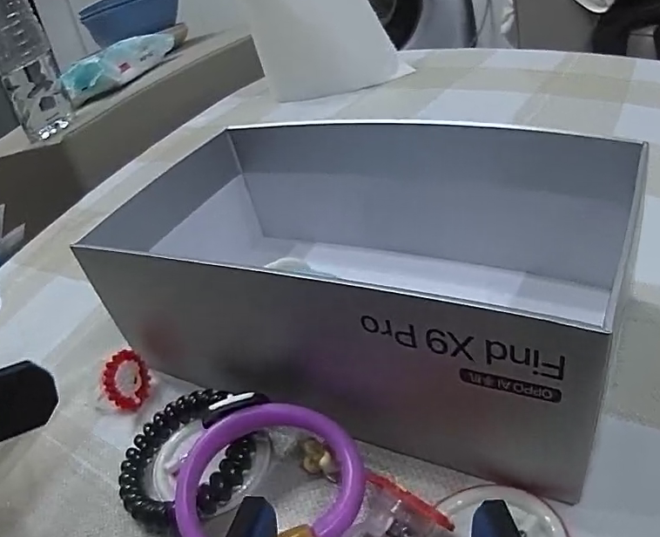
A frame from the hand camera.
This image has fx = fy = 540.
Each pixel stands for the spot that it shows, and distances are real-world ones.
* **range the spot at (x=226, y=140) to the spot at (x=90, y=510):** 170 millimetres
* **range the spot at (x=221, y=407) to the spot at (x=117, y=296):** 70 millimetres
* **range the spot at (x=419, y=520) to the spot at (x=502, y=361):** 45 millimetres
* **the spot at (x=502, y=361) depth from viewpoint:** 107 millimetres
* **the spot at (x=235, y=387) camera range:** 185 millimetres
